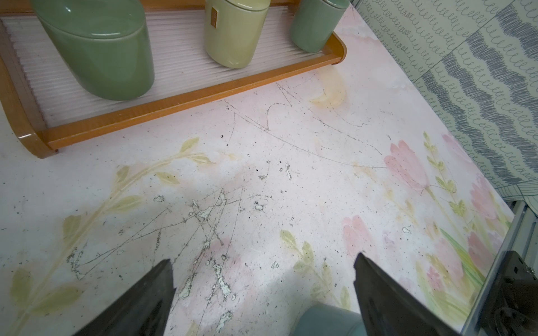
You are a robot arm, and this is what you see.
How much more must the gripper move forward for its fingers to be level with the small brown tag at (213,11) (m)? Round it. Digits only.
0.22
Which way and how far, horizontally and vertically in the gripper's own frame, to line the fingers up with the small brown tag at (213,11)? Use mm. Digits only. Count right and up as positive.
(-62, 139)
